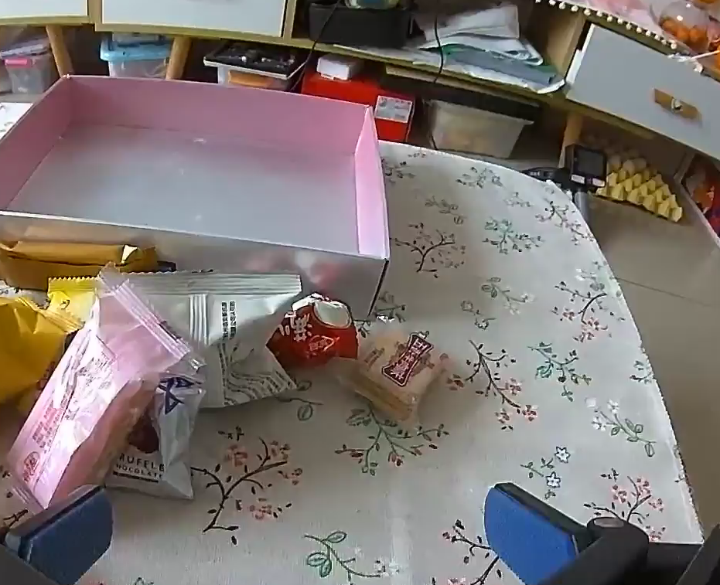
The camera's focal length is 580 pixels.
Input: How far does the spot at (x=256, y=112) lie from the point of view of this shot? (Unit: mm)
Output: 440 mm
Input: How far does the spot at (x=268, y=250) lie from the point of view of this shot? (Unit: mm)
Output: 290 mm
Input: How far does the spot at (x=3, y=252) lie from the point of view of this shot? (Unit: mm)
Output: 267 mm
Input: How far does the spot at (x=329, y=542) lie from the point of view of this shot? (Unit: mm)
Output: 226 mm
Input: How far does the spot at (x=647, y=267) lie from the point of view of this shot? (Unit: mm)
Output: 1102 mm
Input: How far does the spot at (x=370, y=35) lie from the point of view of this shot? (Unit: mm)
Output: 1016 mm
